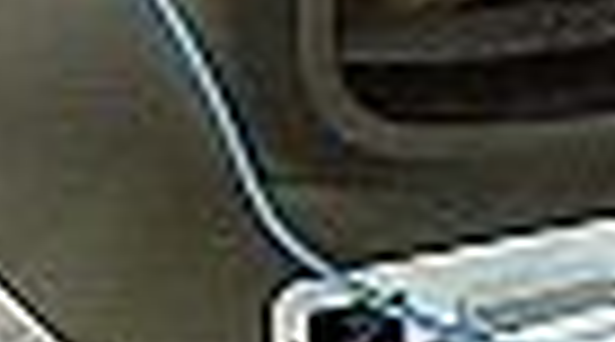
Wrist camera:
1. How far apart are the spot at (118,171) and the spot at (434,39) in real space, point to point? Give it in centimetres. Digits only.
13.5
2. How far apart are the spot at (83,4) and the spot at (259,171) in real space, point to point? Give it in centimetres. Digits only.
6.9
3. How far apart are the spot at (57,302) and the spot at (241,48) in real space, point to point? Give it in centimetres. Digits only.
9.5
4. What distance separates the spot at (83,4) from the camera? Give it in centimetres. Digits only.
22.4
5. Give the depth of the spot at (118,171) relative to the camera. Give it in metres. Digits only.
0.240
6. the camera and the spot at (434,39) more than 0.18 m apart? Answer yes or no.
yes
